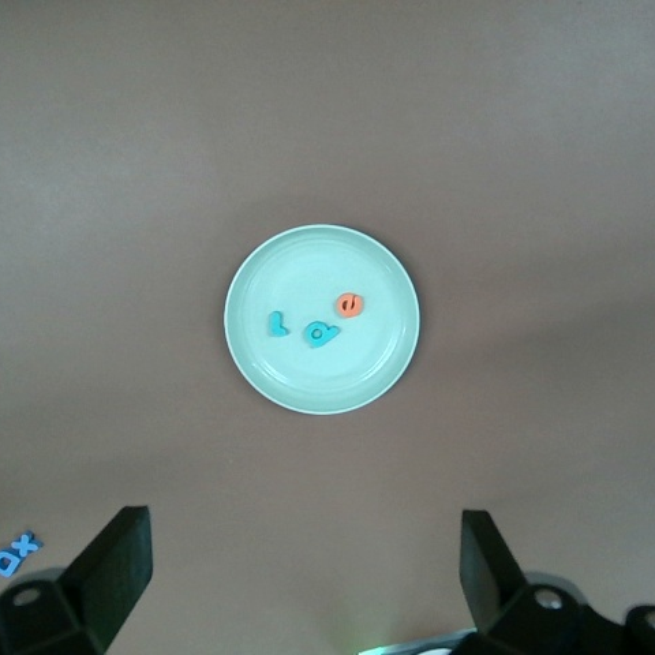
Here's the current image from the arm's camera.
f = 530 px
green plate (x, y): (258,370)
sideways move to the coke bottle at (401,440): not in this picture
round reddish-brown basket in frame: false
